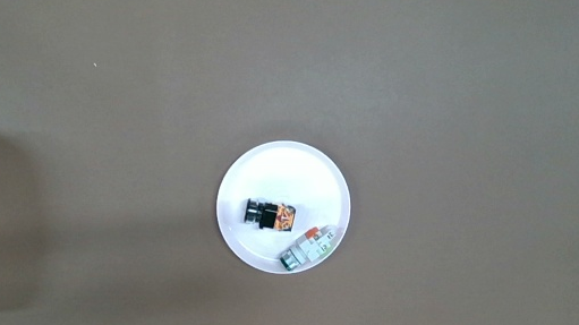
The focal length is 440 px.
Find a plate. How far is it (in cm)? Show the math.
Location: (283, 171)
Opposite edges: (216, 207), (349, 207)
Size in the image = 349 - 216 = 133 px
Real size ≈ 18.4 cm
Distance = focal length × real size / size in the image = 440 × 18.4 / 133 = 60.9 cm
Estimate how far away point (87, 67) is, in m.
0.59
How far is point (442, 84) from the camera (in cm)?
59.2
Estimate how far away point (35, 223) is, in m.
0.62
